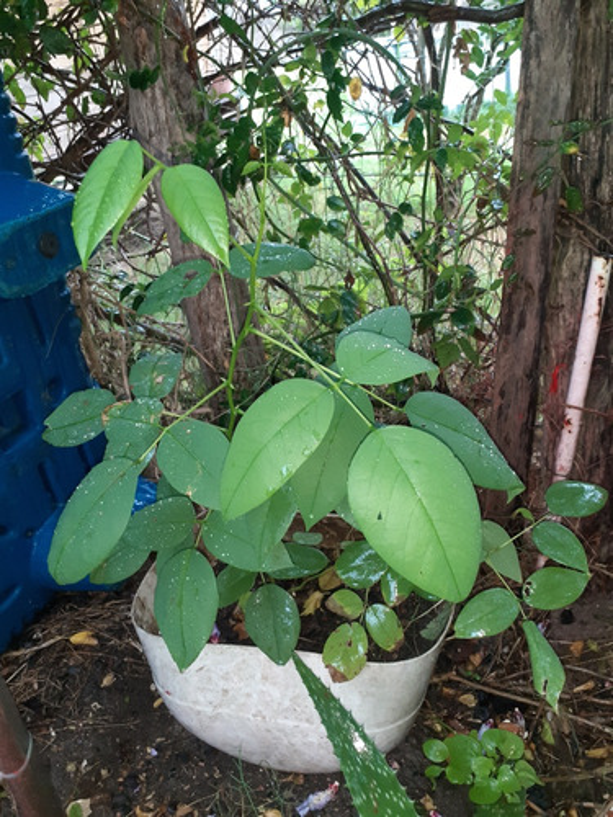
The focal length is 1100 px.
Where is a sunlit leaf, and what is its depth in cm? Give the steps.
Location: (417, 510)
Edges: (376, 430), (465, 597)
Apparent size = √((465 - 376)² + (597 - 430)²) = 189 px
True size ≈ 15.0 cm
Distance = focal length · true size / apparent size = 1100 · 15.0 / 189 = 87.3 cm
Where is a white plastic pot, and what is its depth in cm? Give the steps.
Location: (277, 698)
Edges: (152, 672), (414, 718)
Apparent size = √((414 - 152)² + (718 - 672)²) = 266 px
True size ≈ 31.9 cm
Distance = focal length · true size / apparent size = 1100 · 31.9 / 266 = 131.9 cm
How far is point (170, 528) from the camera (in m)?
1.138
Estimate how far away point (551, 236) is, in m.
1.365
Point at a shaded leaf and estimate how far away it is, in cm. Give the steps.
Location: (185, 605)
Edges: (183, 669), (188, 549)
Apparent size = √((188 - 183)² + (669 - 549)²) = 120 px
True size ≈ 12.1 cm
Distance = focal length · true size / apparent size = 1100 · 12.1 / 120 = 110.9 cm
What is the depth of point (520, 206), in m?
1.366
